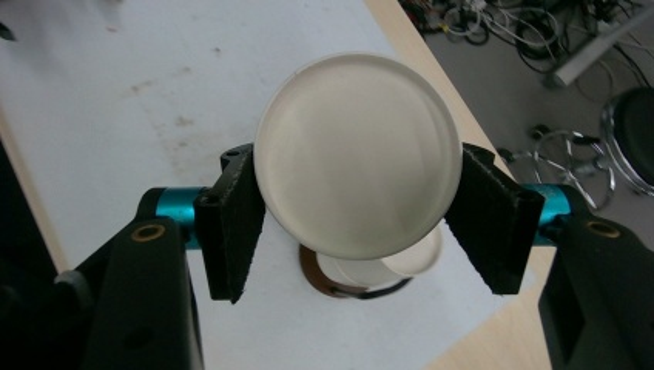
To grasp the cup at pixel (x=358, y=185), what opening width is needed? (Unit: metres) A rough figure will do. Something like 0.06 m.
